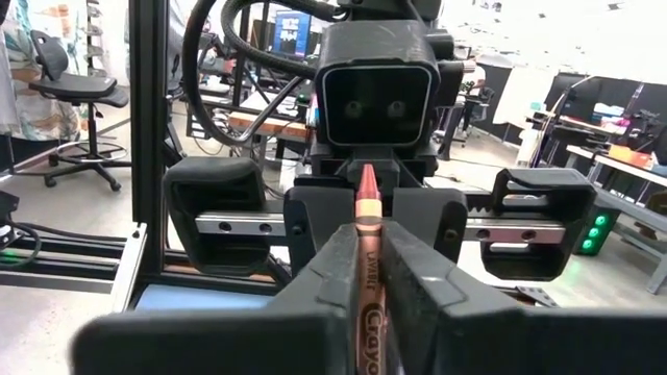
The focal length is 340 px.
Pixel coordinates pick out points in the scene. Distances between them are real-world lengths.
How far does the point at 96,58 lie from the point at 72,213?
210.7 centimetres

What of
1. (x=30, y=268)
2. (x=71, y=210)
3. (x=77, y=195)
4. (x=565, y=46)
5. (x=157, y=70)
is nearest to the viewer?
(x=157, y=70)

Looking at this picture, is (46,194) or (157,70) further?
(46,194)

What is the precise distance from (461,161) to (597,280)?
6.750ft

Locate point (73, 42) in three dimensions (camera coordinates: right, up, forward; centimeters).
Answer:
(-220.9, 125.8, 286.7)

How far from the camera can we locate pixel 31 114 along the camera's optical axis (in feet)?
8.40

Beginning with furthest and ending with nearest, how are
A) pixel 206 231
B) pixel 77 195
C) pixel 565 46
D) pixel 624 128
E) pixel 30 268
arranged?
pixel 565 46 → pixel 624 128 → pixel 77 195 → pixel 30 268 → pixel 206 231

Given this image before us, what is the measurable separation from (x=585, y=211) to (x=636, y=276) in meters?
4.00

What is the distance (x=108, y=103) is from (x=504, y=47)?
5004 mm

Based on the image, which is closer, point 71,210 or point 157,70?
point 157,70

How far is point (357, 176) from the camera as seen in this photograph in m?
0.15

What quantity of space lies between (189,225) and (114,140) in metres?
3.57

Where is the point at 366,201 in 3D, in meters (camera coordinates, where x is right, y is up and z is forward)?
(0.011, -0.004, 0.109)

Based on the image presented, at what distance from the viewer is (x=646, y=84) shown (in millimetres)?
3315

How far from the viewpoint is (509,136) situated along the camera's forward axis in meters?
4.97

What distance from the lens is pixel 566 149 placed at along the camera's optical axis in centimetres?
348.3

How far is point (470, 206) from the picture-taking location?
162 mm

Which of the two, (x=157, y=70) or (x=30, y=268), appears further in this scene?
(x=30, y=268)

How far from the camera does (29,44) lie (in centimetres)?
237.3

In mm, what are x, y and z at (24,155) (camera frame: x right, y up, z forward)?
(-2362, 259, 2579)

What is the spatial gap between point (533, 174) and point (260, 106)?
7.027 feet

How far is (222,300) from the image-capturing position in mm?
528

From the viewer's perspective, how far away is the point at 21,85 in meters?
2.44
